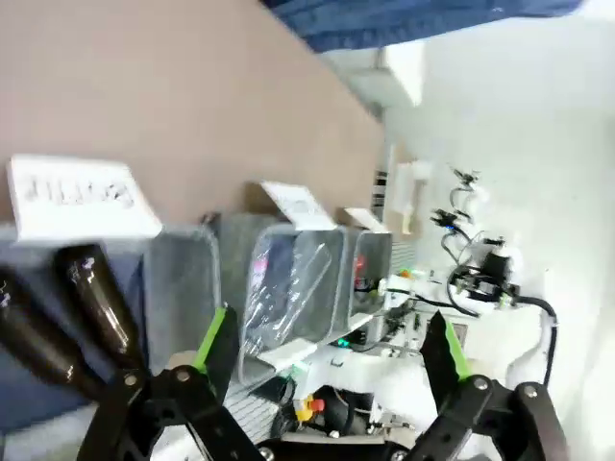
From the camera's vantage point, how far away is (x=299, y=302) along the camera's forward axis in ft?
1.905

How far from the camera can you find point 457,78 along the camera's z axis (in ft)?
10.209

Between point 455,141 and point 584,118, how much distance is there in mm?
1590

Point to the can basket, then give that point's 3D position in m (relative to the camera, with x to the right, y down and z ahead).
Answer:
(374, 257), at (0.162, 0.027, 0.933)

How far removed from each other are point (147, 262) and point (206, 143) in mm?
147

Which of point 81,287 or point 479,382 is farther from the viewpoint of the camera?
point 81,287

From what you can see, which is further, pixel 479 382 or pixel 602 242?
pixel 602 242

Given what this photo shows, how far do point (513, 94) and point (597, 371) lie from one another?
313.9 centimetres

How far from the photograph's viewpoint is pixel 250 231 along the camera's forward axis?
15.39 inches

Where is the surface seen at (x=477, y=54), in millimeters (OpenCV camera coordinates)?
(1538, -1833, 2684)

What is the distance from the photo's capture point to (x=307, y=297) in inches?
23.16

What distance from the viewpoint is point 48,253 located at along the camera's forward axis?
0.231 metres

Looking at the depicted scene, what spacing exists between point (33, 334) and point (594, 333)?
4.335 metres

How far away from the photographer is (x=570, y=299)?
3015 mm

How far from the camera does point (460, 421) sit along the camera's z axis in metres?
0.078

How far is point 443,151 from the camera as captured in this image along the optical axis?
11.964ft

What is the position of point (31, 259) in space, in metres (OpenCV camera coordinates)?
(-0.232, 0.010, 0.217)

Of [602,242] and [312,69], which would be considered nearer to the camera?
[312,69]
